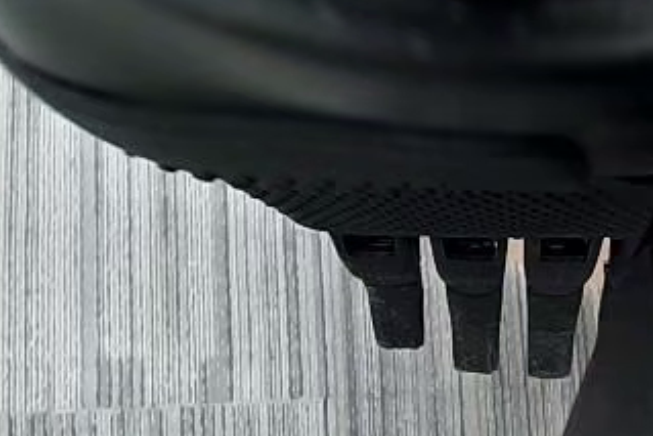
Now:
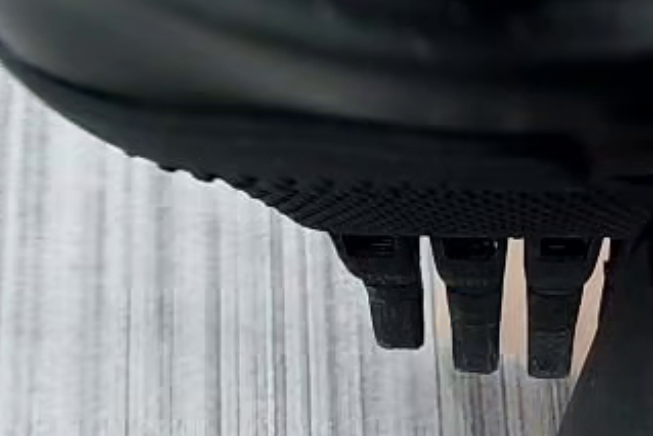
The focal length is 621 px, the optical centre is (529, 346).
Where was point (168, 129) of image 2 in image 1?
on the gripper
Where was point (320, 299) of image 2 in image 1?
hidden
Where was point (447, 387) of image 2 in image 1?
hidden
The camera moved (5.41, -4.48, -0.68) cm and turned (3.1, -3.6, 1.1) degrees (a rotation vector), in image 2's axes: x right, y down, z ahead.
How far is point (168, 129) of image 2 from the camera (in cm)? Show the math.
Match in image 1: it moves with the camera, so can't triangulate
Estimated depth ≈ 6.1 cm
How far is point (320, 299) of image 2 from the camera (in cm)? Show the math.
Match in image 1: hidden, so can't triangulate
Estimated depth ≈ 59.5 cm
